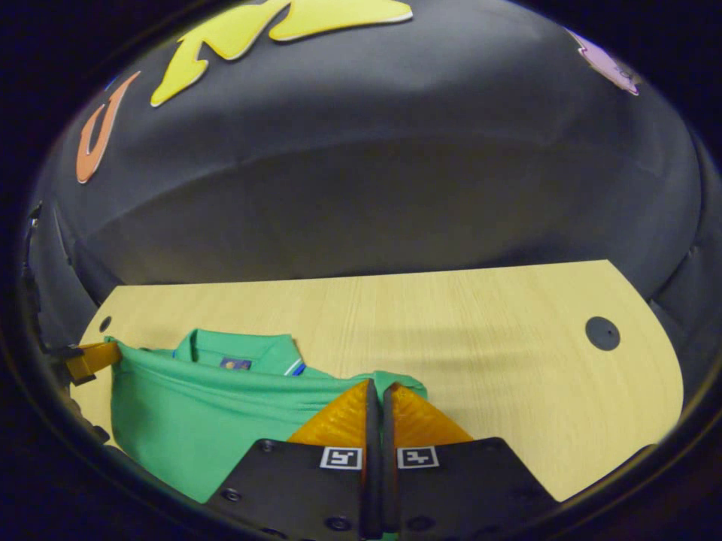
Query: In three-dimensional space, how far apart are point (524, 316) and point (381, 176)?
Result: 9.0 inches
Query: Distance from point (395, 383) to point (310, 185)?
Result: 8.6 inches
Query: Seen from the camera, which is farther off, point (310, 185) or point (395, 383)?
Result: point (310, 185)
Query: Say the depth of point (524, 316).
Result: 8.5 inches
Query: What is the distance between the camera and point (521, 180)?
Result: 8.1 inches
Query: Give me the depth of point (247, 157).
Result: 8.3 inches
